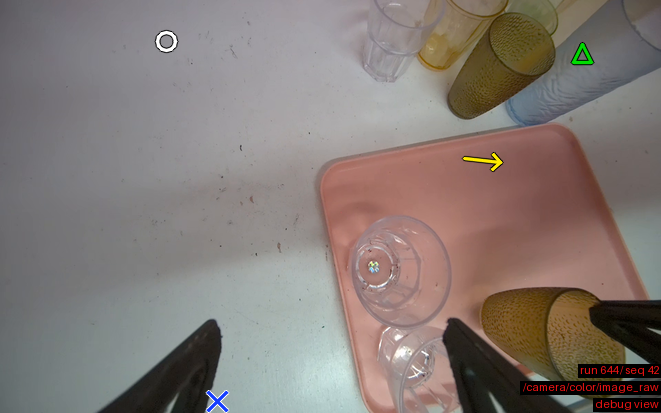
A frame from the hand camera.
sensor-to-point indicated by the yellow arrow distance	0.319 meters.
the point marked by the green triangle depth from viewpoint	0.246 meters.
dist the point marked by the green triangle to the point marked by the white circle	0.499 meters.
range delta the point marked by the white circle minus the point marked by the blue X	0.083 meters.
